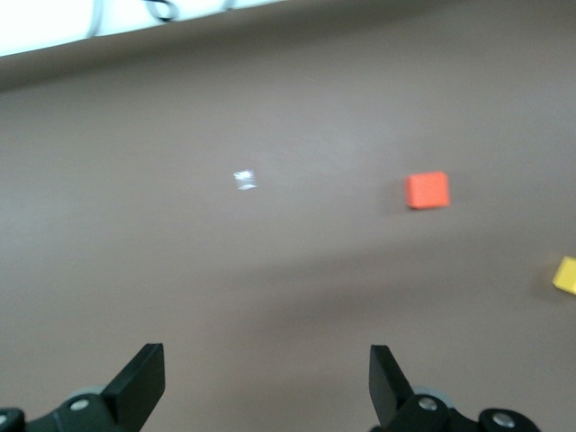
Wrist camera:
<question>I need to know if point <138, 78> is closer than 40 centimetres to the camera. (yes/no)</question>
<answer>No</answer>
<question>In the actual world, point <406, 94> is how far from point <67, 362> in cm?</question>
<answer>76.2</answer>
<question>Not the pixel distance, the real one: how far is point <271, 258> from point <253, 407> in cm?</question>
<answer>26.8</answer>
<question>What's the depth of point <278, 286> in this frame in cm?</question>
<answer>59.7</answer>
